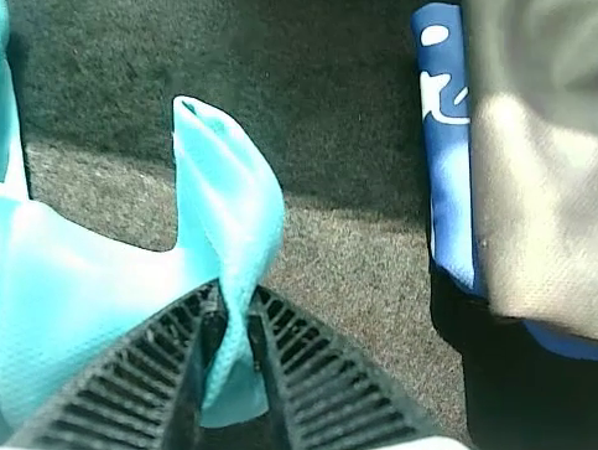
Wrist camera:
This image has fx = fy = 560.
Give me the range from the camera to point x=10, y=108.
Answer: Close to 24.4 centimeters.
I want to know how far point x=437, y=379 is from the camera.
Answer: Around 24.2 centimeters.
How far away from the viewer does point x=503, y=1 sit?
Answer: I'd estimate 23.7 centimeters.
